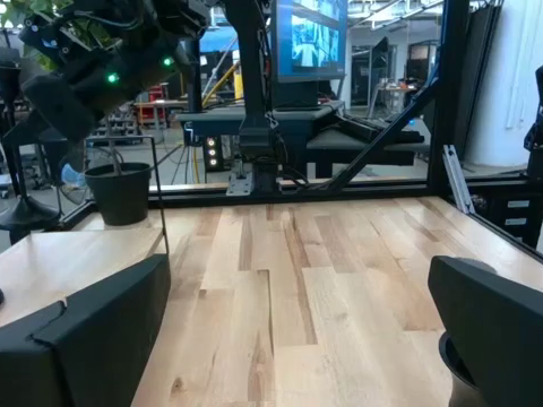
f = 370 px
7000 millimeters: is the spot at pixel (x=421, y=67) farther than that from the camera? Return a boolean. False
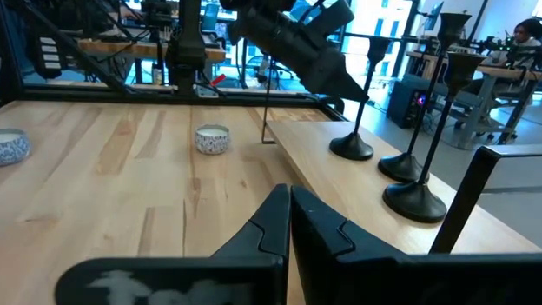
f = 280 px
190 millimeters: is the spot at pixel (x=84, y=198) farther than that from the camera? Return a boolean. True
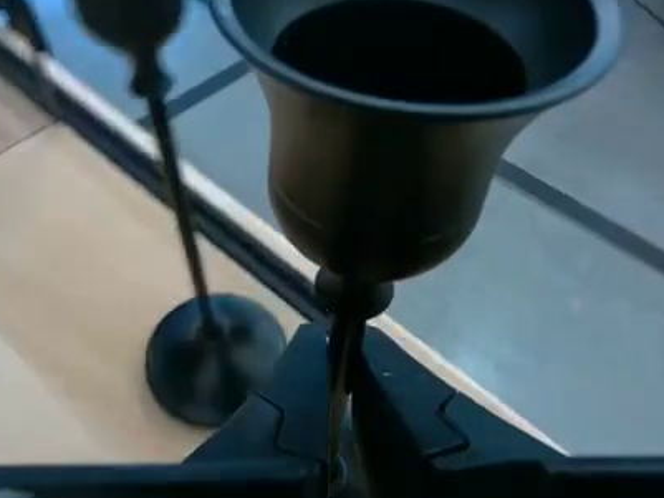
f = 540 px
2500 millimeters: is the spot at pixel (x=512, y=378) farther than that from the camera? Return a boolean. False
